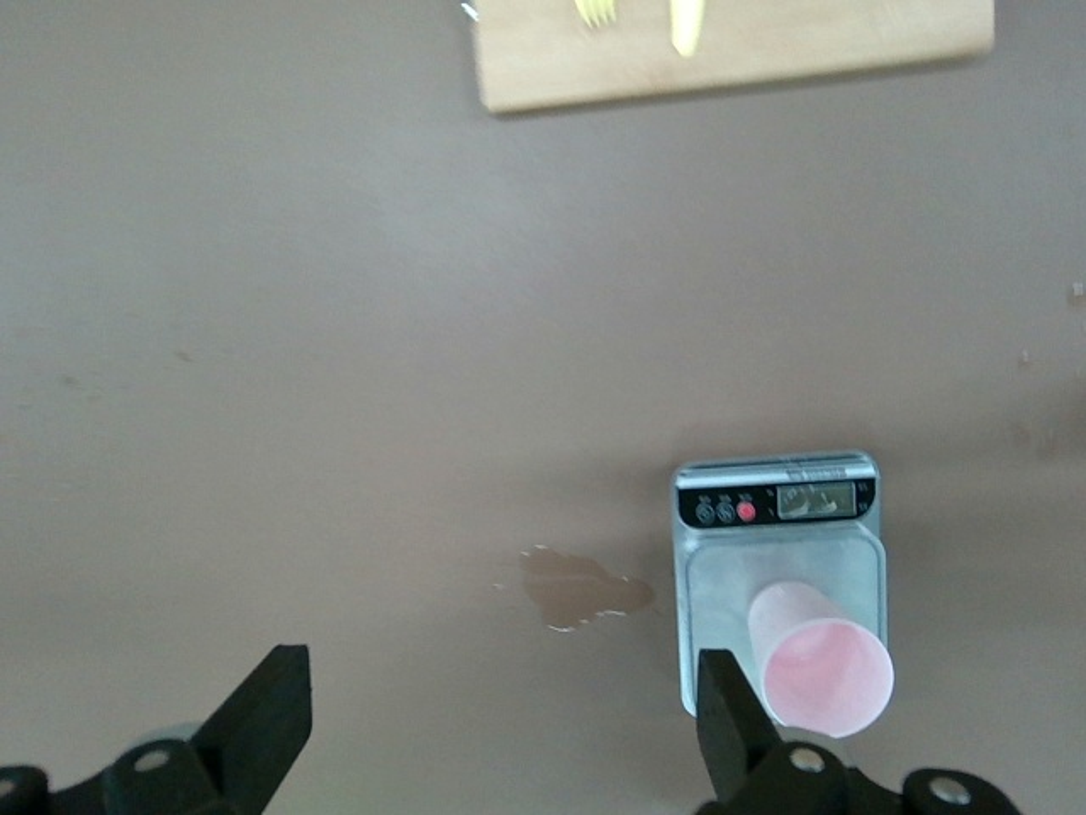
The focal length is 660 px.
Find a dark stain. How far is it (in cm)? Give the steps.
Location: (574, 593)
Opposite edges: (523, 580), (635, 610)
Span in the image = √((635 − 523)² + (610 − 580)²) = 116 px
True span ≈ 9.0 cm
Distance from the camera = focal length × true span / span in the image = 660 × 9.0 / 116 = 51.2 cm
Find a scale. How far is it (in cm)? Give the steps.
Location: (755, 522)
Opposite edges: (678, 588), (885, 575)
Span in the image = √((885 − 678)² + (588 − 575)²) = 207 px
True span ≈ 14.6 cm
Distance from the camera = focal length × true span / span in the image = 660 × 14.6 / 207 = 46.6 cm
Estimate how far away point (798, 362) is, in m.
0.471
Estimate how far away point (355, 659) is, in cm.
53.6
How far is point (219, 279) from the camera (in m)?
0.487
